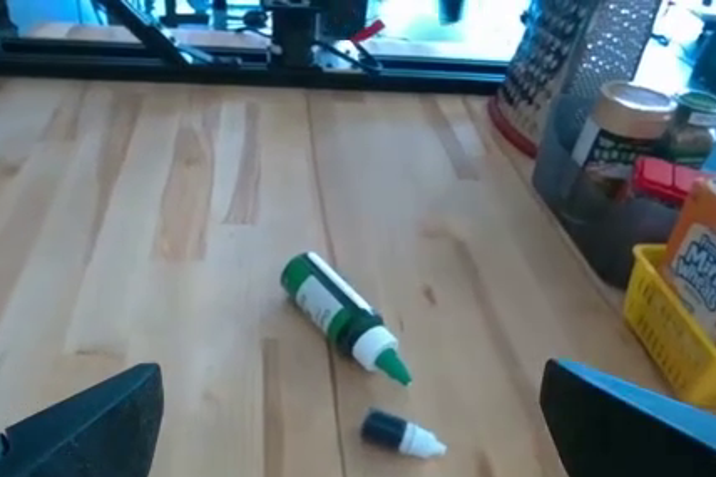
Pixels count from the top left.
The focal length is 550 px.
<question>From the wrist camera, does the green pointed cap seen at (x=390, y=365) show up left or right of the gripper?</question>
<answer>Right</answer>
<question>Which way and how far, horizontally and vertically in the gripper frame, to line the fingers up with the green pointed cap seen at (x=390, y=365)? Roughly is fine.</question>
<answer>Right: 1 inch, down: 4 inches</answer>
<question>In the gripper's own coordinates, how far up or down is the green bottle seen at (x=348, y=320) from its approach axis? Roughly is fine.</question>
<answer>Down: 3 inches</answer>
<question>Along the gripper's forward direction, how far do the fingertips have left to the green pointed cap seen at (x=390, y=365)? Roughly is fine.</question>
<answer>8 inches</answer>
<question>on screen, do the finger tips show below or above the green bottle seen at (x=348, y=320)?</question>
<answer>Below</answer>
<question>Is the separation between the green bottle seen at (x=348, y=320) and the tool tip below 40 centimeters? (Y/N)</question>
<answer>Y</answer>
